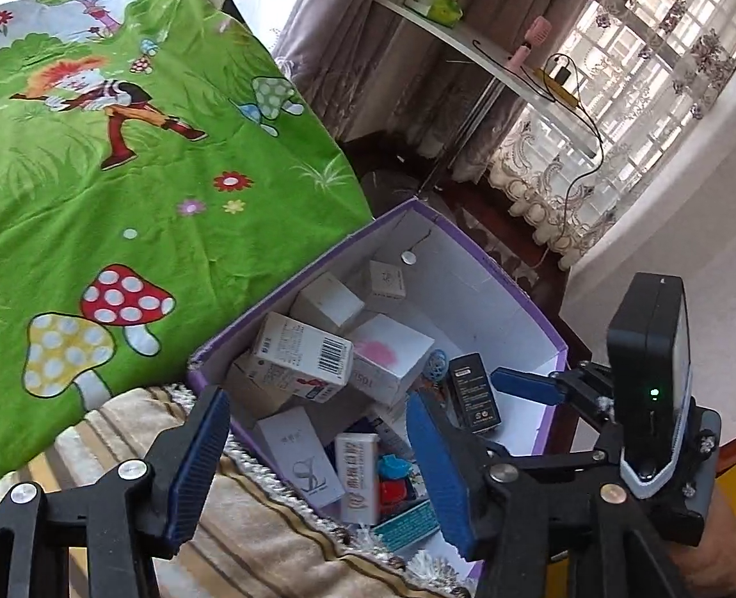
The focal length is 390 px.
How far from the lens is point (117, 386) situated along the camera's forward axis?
7.52 inches

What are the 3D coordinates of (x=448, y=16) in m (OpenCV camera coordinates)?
(0.237, -0.730, 0.827)

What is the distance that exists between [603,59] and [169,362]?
5.582ft

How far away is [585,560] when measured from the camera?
5.9 centimetres

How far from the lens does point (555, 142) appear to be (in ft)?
4.67

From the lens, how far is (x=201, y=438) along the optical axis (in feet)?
0.29

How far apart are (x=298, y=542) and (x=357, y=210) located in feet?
0.99

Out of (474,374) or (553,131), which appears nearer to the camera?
(474,374)

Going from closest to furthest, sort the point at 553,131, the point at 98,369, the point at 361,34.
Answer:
the point at 98,369 → the point at 361,34 → the point at 553,131

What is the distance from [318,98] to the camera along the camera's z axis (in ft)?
3.37

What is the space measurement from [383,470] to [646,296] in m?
0.25

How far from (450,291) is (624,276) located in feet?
3.86

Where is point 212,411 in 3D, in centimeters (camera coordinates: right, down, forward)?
(-4.2, 3.1, 9.9)

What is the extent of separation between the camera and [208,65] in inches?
14.42

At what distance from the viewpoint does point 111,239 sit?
23.7 cm

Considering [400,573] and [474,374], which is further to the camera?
[474,374]

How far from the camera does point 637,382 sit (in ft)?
0.40

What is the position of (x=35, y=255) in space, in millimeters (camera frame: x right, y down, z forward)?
(-227, -29, 200)

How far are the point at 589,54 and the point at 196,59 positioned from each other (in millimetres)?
1493

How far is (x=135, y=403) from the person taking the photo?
17.4 cm

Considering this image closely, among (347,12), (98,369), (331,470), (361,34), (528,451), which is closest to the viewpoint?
(98,369)

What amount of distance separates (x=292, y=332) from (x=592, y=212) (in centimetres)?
162.2

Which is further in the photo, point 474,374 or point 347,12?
point 347,12
